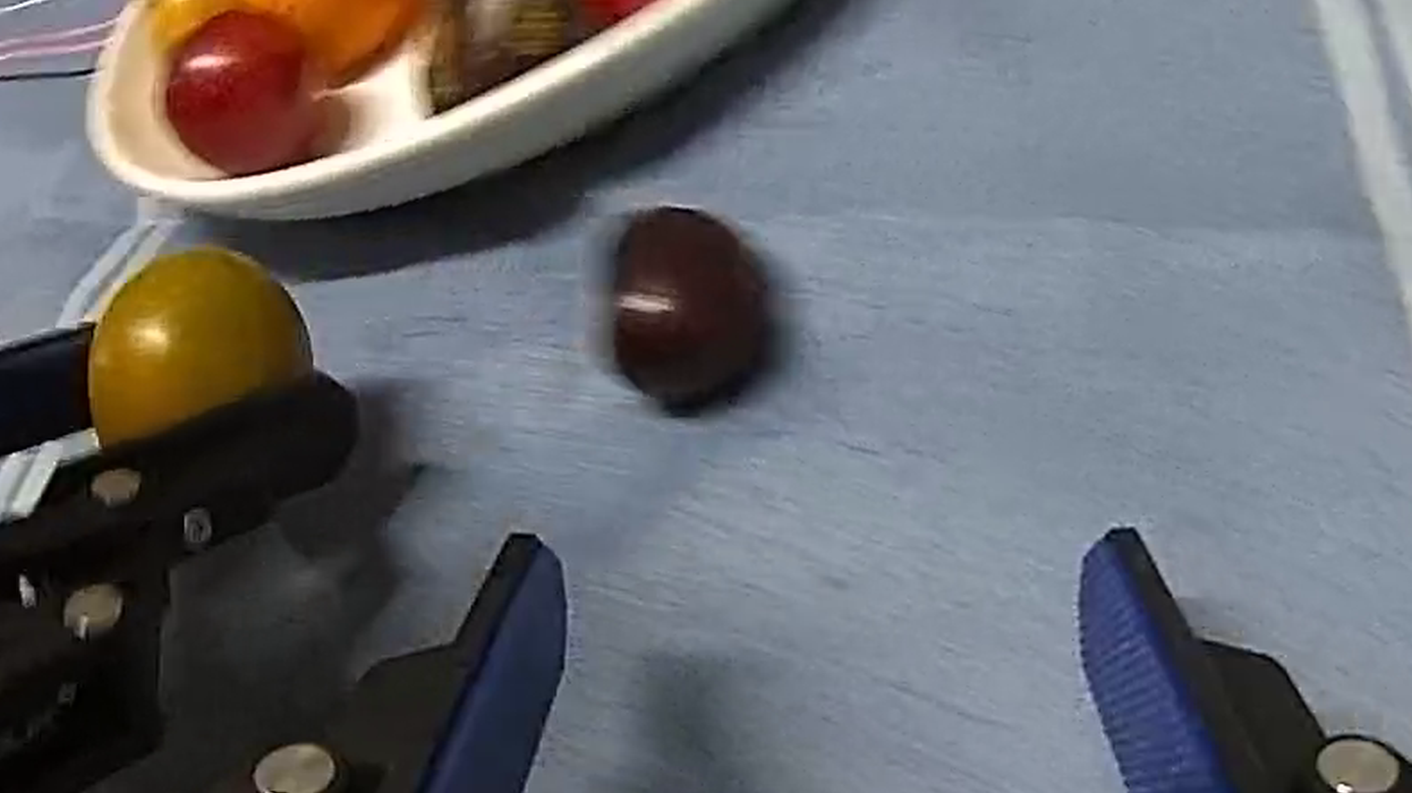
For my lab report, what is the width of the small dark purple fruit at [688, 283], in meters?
0.025 m
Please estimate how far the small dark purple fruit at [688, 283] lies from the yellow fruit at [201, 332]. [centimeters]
7.6 cm
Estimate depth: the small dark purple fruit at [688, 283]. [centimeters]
16.9 cm
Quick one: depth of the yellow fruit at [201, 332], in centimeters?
14.7 cm
